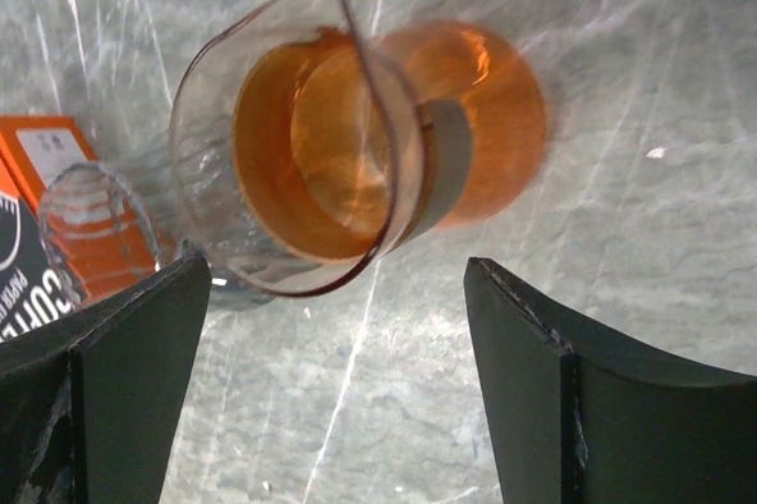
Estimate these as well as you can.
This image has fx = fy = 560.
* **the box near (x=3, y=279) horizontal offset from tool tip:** Left: 22.4 cm.
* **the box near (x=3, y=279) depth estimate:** 35.6 cm.
